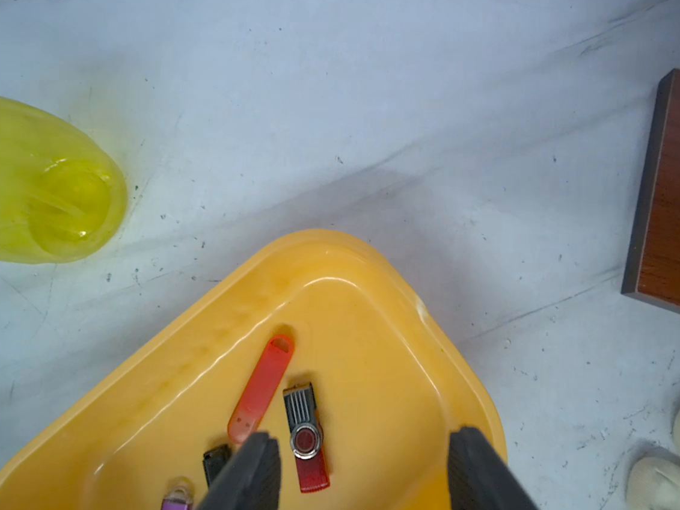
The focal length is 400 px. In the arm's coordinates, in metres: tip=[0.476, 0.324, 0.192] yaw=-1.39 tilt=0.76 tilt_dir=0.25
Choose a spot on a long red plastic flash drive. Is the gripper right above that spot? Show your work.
Long red plastic flash drive: at (268, 373)
Where the gripper would land: (379, 392)
Offset right in the image ≈ -0.068 m
Offset up in the image ≈ 0.010 m
Image right, in the arm's axes = (cos(yaw), sin(yaw)) = (cos(-1.39), sin(-1.39)) = (0.180, -0.984)
Image up, in the arm's axes = (-sin(yaw), cos(yaw)) = (0.984, 0.180)
Move = offset right · image right + offset up · image up = -0.068 · (0.180, -0.984) + 0.010 · (0.984, 0.180) = (-0.002, 0.069) m
Target = tip + move = (0.476, 0.324) + (-0.002, 0.069) = (0.474, 0.393) m
Distance to move = √((-0.002)² + 0.069²) = 0.069 m
Lined up (within 0.02 m)? 0.069 ≥ 0.02, so no
